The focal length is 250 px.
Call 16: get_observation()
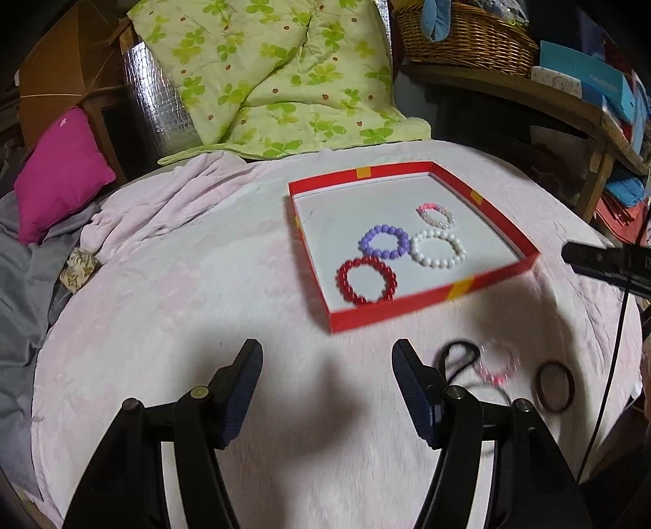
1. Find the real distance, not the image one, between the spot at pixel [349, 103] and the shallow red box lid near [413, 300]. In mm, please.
727 mm
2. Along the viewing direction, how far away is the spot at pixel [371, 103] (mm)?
682 mm
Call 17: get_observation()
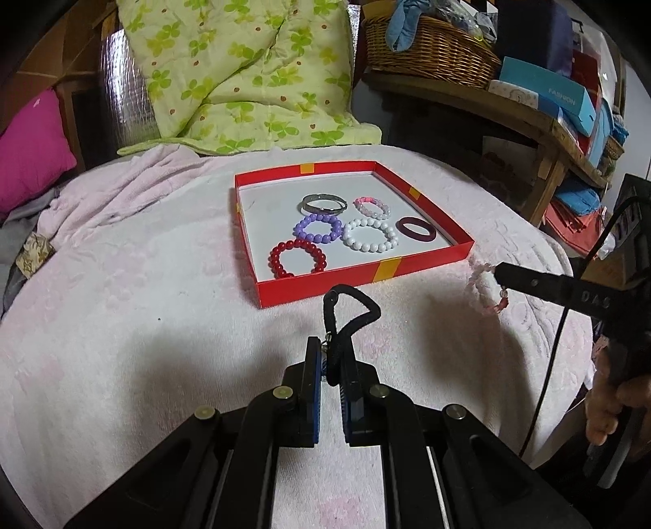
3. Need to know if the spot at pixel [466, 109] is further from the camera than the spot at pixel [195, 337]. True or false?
true
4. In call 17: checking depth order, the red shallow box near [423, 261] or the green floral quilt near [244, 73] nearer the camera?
the red shallow box
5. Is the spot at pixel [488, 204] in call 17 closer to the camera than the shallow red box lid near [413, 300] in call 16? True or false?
false
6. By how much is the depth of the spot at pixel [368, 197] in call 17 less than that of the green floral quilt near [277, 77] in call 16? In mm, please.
254 mm
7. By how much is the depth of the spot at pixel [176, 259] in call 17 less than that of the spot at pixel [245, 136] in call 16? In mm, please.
400 mm
